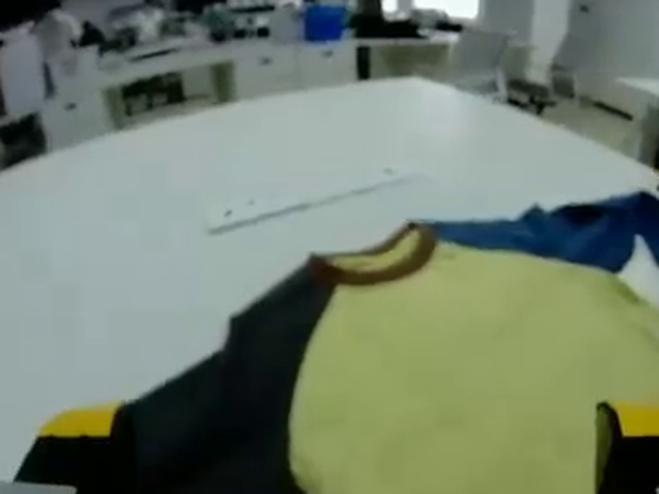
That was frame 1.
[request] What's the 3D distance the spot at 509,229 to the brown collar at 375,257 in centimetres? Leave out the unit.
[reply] 15.9
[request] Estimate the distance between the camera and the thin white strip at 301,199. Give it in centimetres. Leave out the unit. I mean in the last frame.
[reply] 48.8
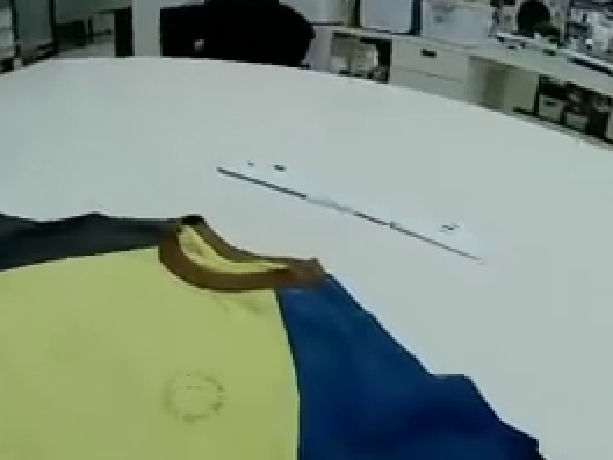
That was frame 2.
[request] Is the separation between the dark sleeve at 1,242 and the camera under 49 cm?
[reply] yes
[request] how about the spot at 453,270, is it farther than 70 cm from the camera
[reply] no
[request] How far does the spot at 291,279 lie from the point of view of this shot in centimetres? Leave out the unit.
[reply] 34.3
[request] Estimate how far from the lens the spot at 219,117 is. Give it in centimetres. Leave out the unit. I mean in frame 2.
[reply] 75.1
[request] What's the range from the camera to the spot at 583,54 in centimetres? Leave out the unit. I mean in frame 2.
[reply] 438.2
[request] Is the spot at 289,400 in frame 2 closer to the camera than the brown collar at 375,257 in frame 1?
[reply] yes
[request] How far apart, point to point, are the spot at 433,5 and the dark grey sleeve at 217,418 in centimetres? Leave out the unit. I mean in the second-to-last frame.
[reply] 605.7
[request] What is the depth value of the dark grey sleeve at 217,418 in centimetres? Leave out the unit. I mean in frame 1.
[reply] 23.6
